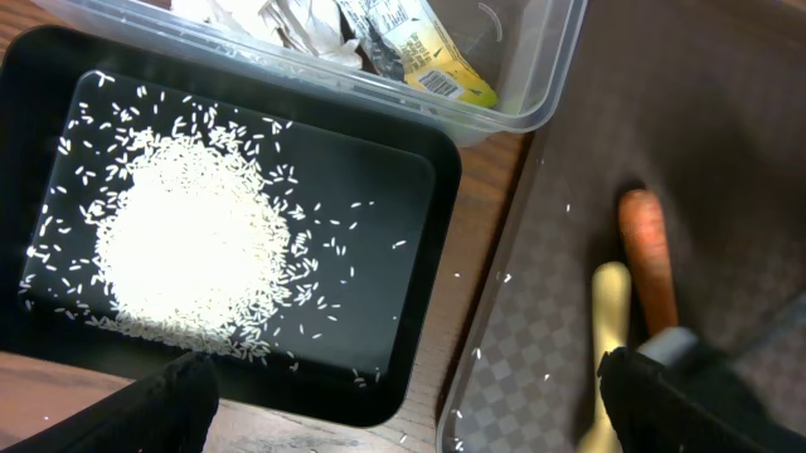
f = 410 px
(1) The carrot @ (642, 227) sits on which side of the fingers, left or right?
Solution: Right for the carrot @ (642, 227).
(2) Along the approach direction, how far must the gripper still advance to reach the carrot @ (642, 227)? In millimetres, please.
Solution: I'd say 187 millimetres.
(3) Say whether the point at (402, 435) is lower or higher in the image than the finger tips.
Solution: In the image, the point at (402, 435) appears lower than the finger tips.
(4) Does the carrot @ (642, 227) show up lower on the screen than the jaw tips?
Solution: No.
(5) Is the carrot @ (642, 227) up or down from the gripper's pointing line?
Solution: Move the gripper down.
